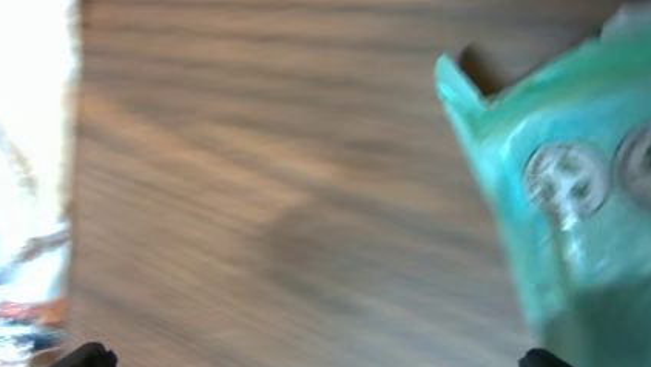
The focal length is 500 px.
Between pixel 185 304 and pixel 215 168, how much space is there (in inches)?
2.02

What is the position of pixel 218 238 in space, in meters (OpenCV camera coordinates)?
(-0.032, 0.017, 0.151)

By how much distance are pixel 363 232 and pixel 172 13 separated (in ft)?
0.26

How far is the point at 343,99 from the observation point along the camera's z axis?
121 millimetres

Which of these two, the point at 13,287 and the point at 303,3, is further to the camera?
the point at 13,287

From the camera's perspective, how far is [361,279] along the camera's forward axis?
0.13m

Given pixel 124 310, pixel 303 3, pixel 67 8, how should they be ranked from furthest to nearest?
pixel 124 310
pixel 67 8
pixel 303 3

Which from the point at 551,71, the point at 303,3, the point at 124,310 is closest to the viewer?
the point at 551,71

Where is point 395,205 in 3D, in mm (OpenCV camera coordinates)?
(17, 6, 122)

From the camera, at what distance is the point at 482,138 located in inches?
4.23

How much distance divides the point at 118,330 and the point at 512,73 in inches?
6.40

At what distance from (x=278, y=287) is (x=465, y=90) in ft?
0.25

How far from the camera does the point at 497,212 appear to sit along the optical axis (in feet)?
0.36

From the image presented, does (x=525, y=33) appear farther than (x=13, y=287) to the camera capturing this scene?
No

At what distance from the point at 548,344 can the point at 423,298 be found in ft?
0.10

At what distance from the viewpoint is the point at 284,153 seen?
0.13 metres

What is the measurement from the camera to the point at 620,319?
10.3cm

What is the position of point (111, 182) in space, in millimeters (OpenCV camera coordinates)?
(-71, 0, 166)

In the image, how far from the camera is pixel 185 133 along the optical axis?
0.479 feet

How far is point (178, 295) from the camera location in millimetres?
166

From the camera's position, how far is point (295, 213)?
0.446 ft

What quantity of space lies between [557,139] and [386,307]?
6.0 cm

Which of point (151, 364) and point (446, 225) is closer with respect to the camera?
point (446, 225)
